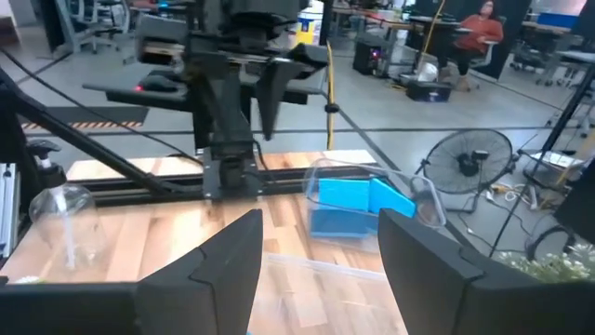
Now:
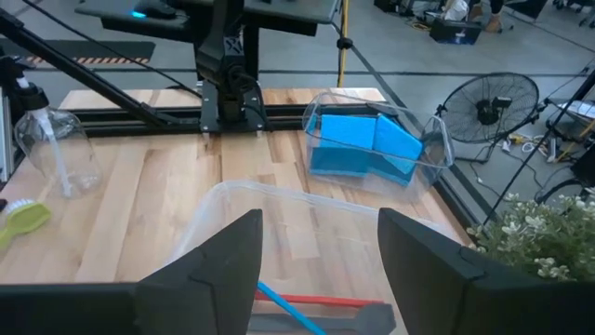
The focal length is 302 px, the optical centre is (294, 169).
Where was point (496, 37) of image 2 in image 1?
[466, 95]
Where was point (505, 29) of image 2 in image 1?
[472, 88]
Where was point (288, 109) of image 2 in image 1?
[285, 173]
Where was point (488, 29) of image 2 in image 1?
[458, 88]
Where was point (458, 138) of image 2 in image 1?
[444, 189]
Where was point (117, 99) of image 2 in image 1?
[123, 169]
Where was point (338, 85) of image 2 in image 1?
[329, 146]
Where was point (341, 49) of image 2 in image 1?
[329, 113]
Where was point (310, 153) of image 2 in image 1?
[310, 215]
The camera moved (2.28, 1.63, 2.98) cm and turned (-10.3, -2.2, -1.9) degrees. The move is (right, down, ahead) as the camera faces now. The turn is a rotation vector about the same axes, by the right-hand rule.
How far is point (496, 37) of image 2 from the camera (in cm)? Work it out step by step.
Same point in image 1: (466, 95)
Lens distortion: small
With the camera's turn undone = (466, 95) rotated by (10.3, 2.2, 1.9) degrees = (497, 38)
Shift in x = 497 - 496 = 1 px, too small to triangulate
Depth by eye ≈ 423.8 cm
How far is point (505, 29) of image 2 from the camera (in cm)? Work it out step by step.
Same point in image 1: (472, 88)
Lens distortion: small
With the camera's turn undone = (472, 88) rotated by (10.3, 2.2, 1.9) degrees = (505, 30)
Shift in y = 30 - 29 = 1 px, too small to triangulate
Depth by eye ≈ 458.5 cm
